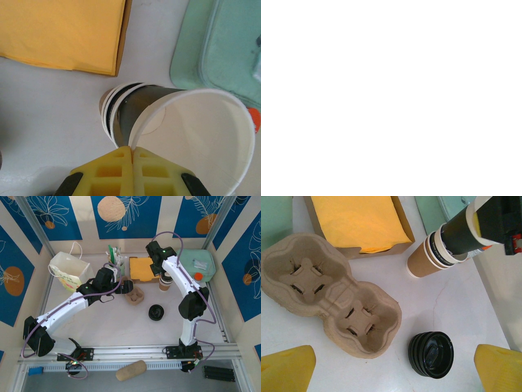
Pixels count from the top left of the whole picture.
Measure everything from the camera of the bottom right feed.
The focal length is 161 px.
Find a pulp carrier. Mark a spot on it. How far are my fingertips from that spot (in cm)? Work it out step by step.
Where the fingertips would meet: at (394, 353), depth ≈ 9.4 cm
Pulp carrier: at (334, 298), depth ≈ 22.5 cm
Forward = object depth - fingertip depth = 22.5 - 9.4 = 13.1 cm
Right of the fingertips ≈ -8.2 cm
Down from the fingertips ≈ -2.9 cm
Distance = sqrt(forward^2 + right^2 + down^2) = sqrt(13.1^2 + (-8.2)^2 + (-2.9)^2) = 15.7 cm
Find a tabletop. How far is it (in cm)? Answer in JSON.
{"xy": [448, 306], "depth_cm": 46.4}
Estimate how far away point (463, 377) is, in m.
0.413
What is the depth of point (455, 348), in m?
0.428
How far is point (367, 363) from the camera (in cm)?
30.3
